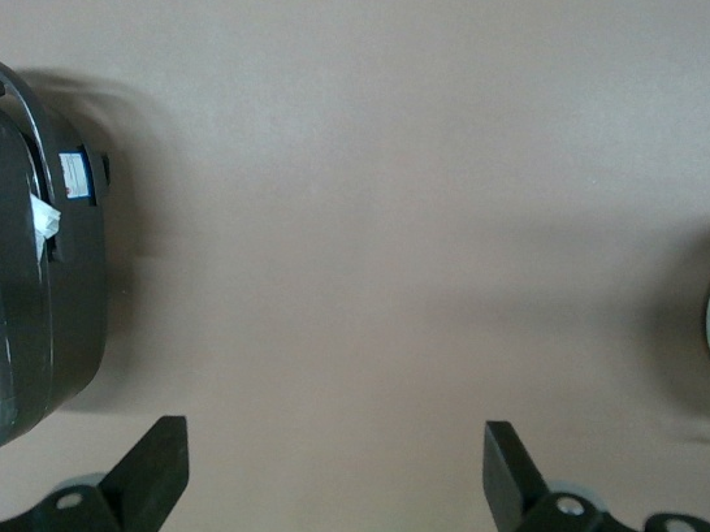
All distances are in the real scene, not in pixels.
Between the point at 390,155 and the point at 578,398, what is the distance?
1.221ft

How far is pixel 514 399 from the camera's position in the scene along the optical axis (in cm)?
61.7

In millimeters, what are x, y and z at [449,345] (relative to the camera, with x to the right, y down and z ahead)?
(114, 96, 608)

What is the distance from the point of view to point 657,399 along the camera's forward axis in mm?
603

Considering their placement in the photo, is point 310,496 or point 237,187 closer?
point 237,187

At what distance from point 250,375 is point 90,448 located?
9.62 inches

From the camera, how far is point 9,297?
0.45m

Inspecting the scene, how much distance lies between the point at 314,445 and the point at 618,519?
403 mm

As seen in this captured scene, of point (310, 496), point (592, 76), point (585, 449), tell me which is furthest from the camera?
point (310, 496)

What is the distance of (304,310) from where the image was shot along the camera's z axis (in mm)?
612

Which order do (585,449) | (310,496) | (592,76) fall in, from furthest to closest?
(310,496), (585,449), (592,76)

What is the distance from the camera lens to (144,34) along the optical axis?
56.0 centimetres

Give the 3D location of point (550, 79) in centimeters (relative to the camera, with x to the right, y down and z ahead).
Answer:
(21.3, -20.3, 53.8)

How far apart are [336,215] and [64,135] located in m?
0.29

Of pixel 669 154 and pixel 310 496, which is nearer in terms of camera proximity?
pixel 669 154

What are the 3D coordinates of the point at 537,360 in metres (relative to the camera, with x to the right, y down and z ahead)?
(0.221, 0.115, 0.604)

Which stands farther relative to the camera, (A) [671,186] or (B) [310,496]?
(B) [310,496]

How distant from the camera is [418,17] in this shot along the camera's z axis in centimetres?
53.6

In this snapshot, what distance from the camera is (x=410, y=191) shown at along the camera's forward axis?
574 millimetres

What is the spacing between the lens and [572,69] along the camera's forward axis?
0.53 m

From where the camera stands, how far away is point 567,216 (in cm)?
56.6

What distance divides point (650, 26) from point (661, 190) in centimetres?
17.6

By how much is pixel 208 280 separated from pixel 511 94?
1.347 ft
